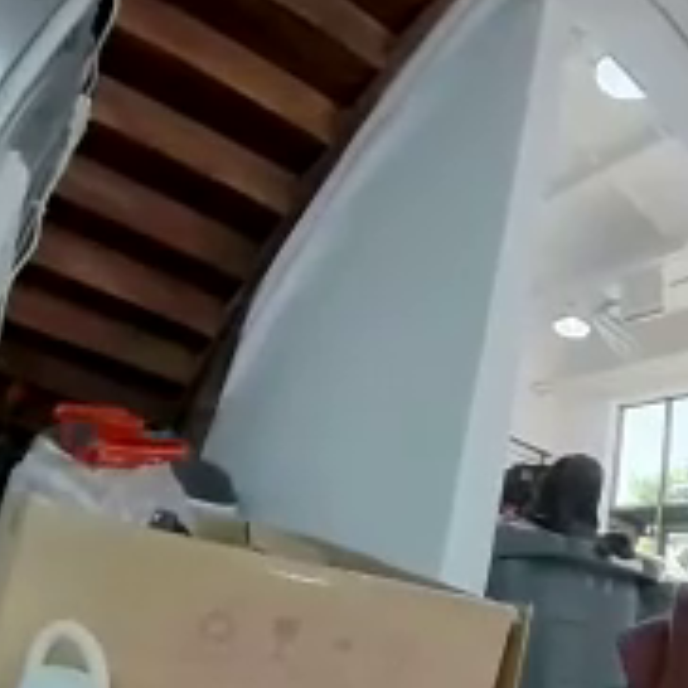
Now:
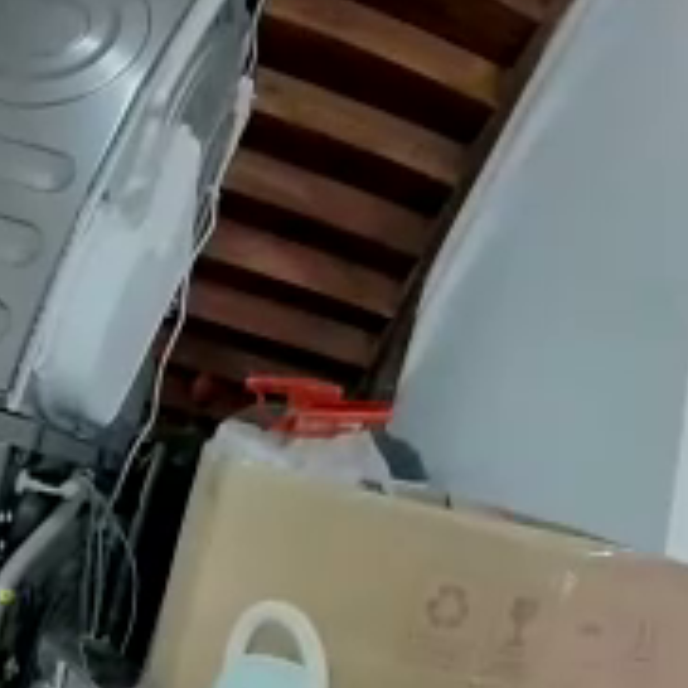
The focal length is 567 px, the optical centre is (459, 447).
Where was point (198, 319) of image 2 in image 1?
[20, 327]
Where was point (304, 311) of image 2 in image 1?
[127, 325]
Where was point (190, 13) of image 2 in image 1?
[34, 44]
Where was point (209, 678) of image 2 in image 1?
[13, 684]
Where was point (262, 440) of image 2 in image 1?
[67, 469]
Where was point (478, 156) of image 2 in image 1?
[308, 189]
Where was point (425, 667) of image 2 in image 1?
[199, 676]
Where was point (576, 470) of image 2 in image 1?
[372, 499]
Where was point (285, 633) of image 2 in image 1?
[75, 648]
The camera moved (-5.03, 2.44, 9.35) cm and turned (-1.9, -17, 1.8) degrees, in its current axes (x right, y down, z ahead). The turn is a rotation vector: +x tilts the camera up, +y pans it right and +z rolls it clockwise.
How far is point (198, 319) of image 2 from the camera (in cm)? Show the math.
Same point in image 1: (20, 327)
Lens distortion: too large to triangulate
Depth ≈ 204.3 cm
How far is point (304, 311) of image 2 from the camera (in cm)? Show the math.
Same point in image 1: (127, 325)
Lens distortion: too large to triangulate
Depth ≈ 217.8 cm
